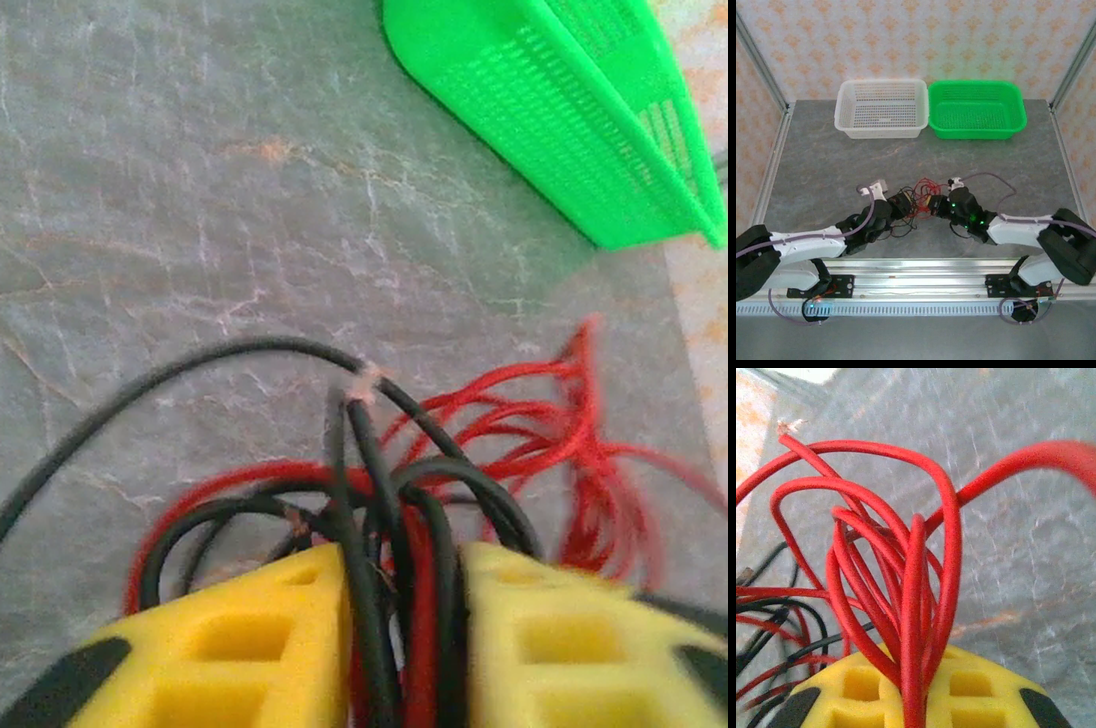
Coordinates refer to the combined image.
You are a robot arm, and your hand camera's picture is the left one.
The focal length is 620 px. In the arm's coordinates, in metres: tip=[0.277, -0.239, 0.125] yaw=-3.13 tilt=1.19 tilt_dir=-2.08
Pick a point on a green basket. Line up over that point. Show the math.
Green basket: at (565, 95)
Going straight down, the gripper lands at: (406, 579)
Error right in the image ~ 0.181 m
Error up in the image ~ 0.292 m
Image right, in the arm's axes = (cos(yaw), sin(yaw)) = (cos(-3.13), sin(-3.13)) = (-1.000, -0.012)
Image up, in the arm's axes = (-sin(yaw), cos(yaw)) = (0.012, -1.000)
Move = error right * image right + error up * image up = 0.181 * (-1.000, -0.012) + 0.292 * (0.012, -1.000) = (-0.177, -0.294) m
New position = tip + move = (0.277, -0.239) + (-0.177, -0.294) = (0.100, -0.533) m
Distance to move = sqrt((-0.177)**2 + (-0.294)**2) = 0.343 m
Lined up before the move (within 0.02 m)? 0.343 >= 0.02, so no
